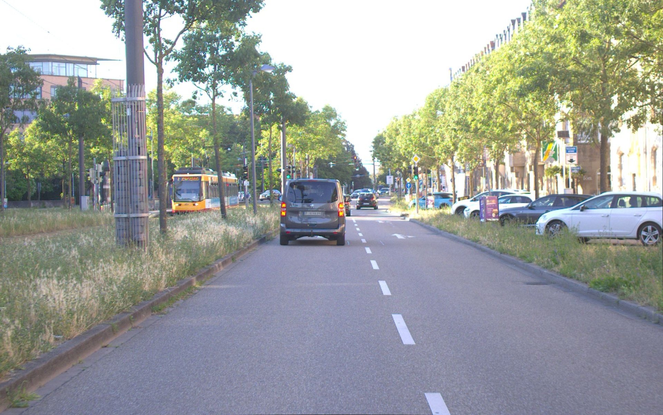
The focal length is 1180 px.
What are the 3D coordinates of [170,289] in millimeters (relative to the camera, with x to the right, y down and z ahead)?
(-2181, 1176, 16281)

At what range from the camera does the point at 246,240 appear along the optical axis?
27.8m

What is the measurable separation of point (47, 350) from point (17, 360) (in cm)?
120

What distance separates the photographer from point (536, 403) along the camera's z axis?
28.5 ft

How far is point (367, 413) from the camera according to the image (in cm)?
811

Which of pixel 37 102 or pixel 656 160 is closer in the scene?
pixel 37 102

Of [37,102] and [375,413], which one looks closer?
[375,413]

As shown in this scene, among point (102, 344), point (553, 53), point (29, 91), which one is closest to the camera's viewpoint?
point (102, 344)

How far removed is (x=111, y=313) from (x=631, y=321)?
20.9 feet

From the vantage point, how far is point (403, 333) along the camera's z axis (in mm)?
12831

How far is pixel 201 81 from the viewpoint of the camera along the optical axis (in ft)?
125

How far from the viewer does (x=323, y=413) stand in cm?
807

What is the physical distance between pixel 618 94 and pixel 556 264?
13.1 meters

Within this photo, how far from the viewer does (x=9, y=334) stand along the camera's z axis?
9.30 m

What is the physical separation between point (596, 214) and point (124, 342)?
21827 millimetres

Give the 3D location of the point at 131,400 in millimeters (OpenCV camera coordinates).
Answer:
(-1438, 1423, 8590)

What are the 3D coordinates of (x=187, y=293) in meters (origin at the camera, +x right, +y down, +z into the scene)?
(-2.00, 1.27, 16.70)

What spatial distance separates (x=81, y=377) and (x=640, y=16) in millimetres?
16992

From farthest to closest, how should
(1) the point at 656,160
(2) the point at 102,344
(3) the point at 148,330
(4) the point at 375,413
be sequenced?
(1) the point at 656,160, (3) the point at 148,330, (2) the point at 102,344, (4) the point at 375,413

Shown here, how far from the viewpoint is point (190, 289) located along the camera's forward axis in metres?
17.4

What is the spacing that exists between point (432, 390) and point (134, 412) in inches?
91.9

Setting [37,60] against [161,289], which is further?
[37,60]

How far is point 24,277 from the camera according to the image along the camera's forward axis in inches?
487
